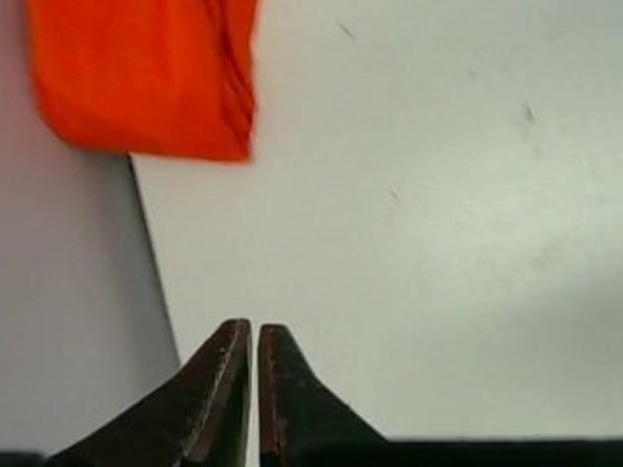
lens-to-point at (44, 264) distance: 18.1 inches
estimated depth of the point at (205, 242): 21.0 inches
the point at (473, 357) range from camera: 17.6 inches
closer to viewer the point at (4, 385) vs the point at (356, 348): the point at (4, 385)
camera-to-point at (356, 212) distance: 19.0 inches
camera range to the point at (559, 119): 17.0 inches
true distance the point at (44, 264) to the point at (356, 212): 8.6 inches
